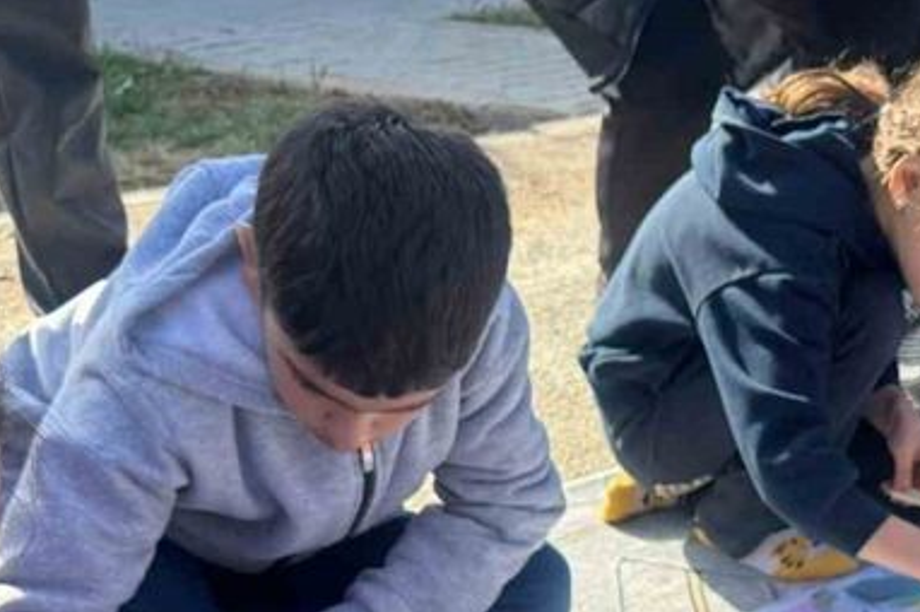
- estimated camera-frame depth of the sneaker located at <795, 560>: 246 centimeters
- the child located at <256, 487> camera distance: 213 centimeters
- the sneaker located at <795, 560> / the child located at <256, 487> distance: 54 centimeters
